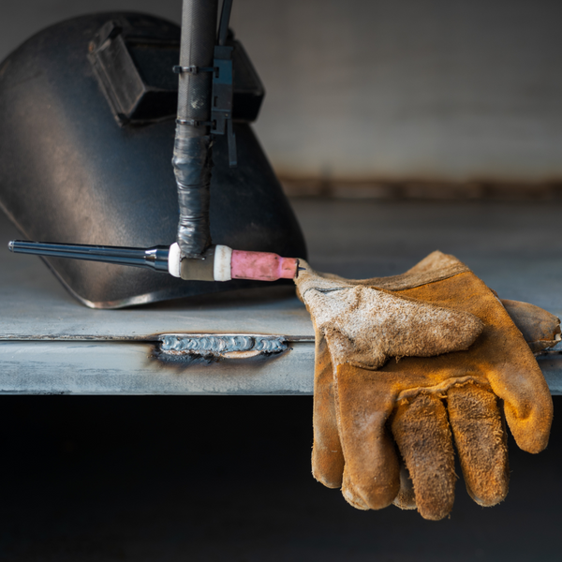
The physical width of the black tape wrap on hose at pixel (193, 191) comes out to 22 millimetres.
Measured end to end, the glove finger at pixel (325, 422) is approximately 93 millimetres.
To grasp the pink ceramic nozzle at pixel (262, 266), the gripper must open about 20 millimetres.
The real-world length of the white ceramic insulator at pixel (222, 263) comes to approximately 25 millimetres.
